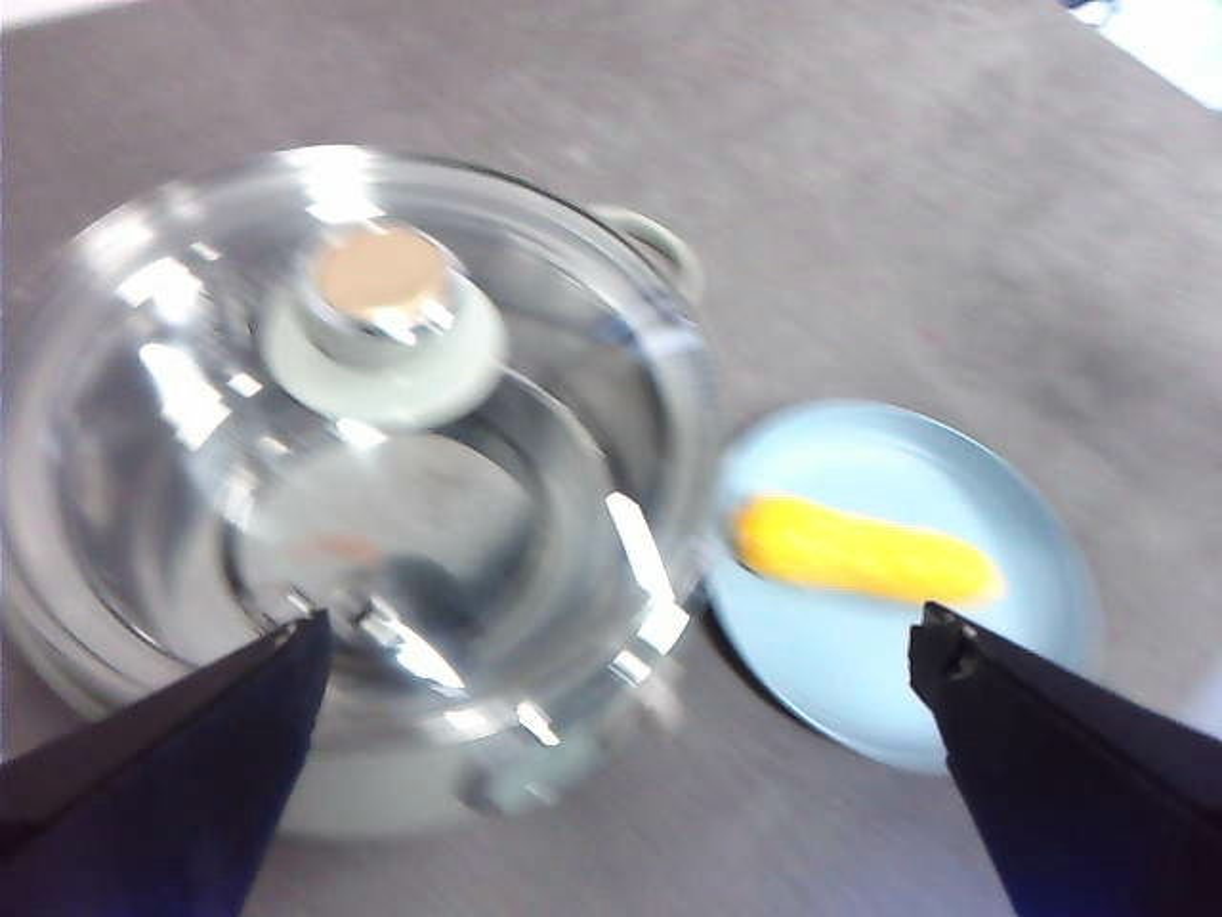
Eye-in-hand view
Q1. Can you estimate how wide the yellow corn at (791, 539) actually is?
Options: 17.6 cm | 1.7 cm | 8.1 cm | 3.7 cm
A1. 3.7 cm

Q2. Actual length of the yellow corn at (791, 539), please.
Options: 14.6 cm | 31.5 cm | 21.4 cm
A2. 14.6 cm

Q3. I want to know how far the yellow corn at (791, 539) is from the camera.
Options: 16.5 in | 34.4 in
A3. 16.5 in

